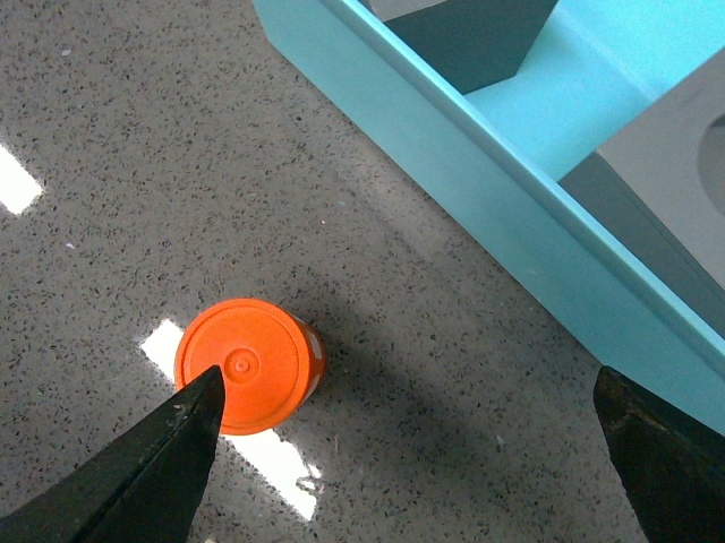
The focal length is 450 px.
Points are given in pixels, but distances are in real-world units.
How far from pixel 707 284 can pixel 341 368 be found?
0.155 meters

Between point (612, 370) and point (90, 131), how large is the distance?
0.890 feet

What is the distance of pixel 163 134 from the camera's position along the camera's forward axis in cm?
24.6

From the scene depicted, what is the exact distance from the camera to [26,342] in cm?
22.6

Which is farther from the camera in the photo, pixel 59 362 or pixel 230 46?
pixel 230 46

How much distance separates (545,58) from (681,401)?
193 millimetres

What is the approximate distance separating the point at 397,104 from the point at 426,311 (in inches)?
4.07

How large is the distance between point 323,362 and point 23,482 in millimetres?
157

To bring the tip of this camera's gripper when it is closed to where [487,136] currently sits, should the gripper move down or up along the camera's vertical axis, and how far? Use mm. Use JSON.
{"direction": "up", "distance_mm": 67}

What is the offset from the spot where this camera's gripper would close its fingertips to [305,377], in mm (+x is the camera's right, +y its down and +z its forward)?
(-27, 10, 47)

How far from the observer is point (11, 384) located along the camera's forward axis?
0.728 feet

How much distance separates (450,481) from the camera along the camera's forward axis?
21.7 centimetres

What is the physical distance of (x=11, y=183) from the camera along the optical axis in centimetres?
23.9

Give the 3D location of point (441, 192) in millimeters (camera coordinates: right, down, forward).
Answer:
(37, -40, 217)

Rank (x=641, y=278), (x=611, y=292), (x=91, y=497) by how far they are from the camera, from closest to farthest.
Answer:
(x=91, y=497) → (x=641, y=278) → (x=611, y=292)

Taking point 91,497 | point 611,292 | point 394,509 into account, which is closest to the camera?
point 91,497

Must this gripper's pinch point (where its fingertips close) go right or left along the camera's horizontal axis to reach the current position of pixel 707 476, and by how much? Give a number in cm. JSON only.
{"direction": "right", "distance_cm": 4.7}

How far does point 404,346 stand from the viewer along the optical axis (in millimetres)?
229

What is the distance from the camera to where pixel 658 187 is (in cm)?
15.8

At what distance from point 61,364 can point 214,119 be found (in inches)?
5.92

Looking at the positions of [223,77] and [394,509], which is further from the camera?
[223,77]

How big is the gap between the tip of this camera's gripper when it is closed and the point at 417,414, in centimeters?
13.2

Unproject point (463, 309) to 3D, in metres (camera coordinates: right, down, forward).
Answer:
(0.052, 0.017, 0.232)

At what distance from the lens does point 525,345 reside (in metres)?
0.229

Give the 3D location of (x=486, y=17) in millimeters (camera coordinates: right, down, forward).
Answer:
(52, -109, 188)

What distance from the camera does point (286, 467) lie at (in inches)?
8.54

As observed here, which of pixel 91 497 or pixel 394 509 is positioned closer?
pixel 91 497
